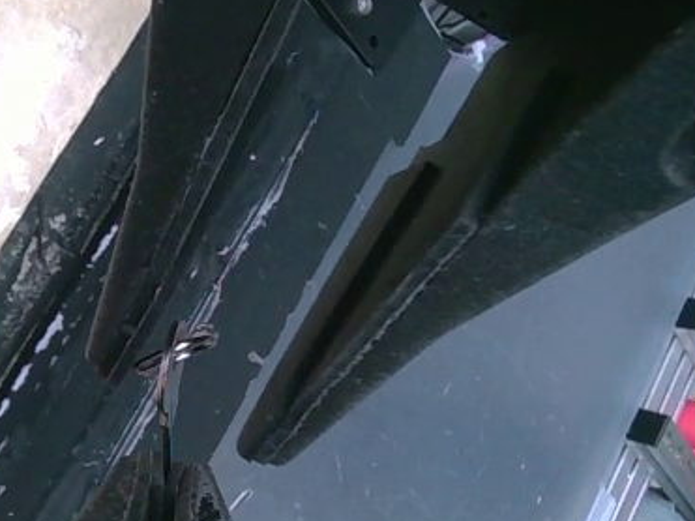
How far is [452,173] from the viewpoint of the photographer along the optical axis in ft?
0.341

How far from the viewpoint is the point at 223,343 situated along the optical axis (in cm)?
38.7

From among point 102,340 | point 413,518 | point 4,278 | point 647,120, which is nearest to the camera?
point 647,120

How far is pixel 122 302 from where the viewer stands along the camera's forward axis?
0.104 metres

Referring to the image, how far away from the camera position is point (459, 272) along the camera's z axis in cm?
9.7

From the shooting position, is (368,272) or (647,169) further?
(368,272)

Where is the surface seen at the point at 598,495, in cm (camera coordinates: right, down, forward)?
(20.9, 20.0, 70.7)

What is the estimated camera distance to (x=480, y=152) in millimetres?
98

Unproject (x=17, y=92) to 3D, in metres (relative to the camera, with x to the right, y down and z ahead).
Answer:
(-0.130, -0.067, 0.308)

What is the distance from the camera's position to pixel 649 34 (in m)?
0.078

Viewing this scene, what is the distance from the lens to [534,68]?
9.6 centimetres

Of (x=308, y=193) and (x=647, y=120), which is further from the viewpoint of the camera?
(x=308, y=193)

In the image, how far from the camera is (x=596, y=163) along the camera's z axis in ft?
0.279

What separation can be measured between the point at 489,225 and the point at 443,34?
0.411m

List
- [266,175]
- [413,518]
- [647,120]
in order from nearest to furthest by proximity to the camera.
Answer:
[647,120]
[266,175]
[413,518]

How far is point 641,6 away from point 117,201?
294 mm

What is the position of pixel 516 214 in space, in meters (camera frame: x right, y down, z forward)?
(0.017, -0.005, 0.091)

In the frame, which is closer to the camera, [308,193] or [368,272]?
[368,272]

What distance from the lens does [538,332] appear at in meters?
0.601

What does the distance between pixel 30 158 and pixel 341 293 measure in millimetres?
235

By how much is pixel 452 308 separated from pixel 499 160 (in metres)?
0.019

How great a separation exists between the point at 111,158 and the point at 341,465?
226 mm
